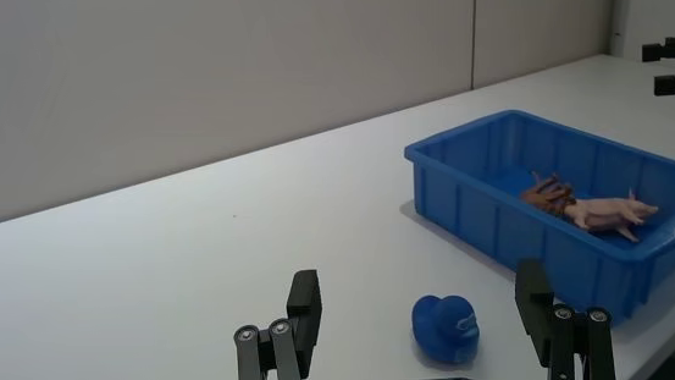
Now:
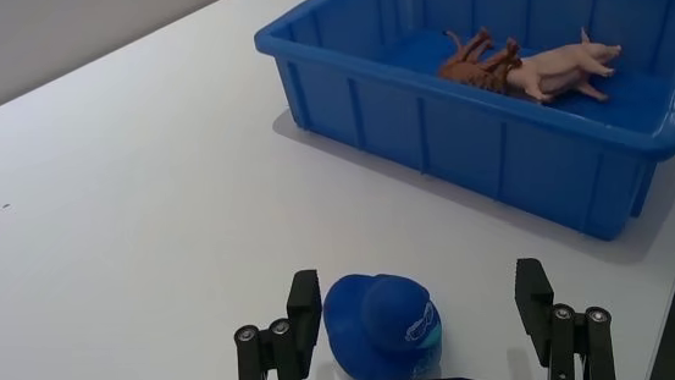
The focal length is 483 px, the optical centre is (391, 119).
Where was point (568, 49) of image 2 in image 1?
[614, 200]
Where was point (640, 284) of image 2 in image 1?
[618, 357]
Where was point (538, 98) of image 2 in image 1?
[581, 226]
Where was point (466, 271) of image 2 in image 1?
[504, 320]
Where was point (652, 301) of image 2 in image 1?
[622, 368]
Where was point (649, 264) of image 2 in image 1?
[630, 348]
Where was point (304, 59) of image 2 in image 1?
[431, 168]
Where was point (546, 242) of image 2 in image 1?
hidden
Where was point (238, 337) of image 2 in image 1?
on the gripper
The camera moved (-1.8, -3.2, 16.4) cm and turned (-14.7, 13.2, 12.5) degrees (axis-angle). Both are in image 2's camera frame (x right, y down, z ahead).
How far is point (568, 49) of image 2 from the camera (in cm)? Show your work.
Match in image 1: (614, 200)
Lens distortion: small
With the camera's turn undone = (614, 200) rotated by (14.7, -13.2, -12.5) degrees = (489, 39)
Shift in x = 489 − 568 = -79 px
Pixels from centre = 489 − 391 = 98 px
Depth = (focal length × move right − pixels from centre × move ahead) ÷ shift = (483 × (-1.8) − 98 × 16.4) ÷ (-79) = (-869.4 − 1607.2) ÷ (-79) = -2476.6 ÷ (-79) = 31.3 cm
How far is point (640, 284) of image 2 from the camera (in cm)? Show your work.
Match in image 1: (618, 357)
Lens distortion: small
With the camera's turn undone = (618, 357) rotated by (14.7, -13.2, -12.5) degrees = (509, 172)
Shift in x = 509 − 640 = -131 px
Pixels from centre = 509 − 391 = 118 px
Depth = (focal length × move right − pixels from centre × move ahead) ÷ shift = (483 × (-1.8) − 118 × 16.4) ÷ (-131) = (-869.4 − 1935.2) ÷ (-131) = -2804.6 ÷ (-131) = 21.4 cm
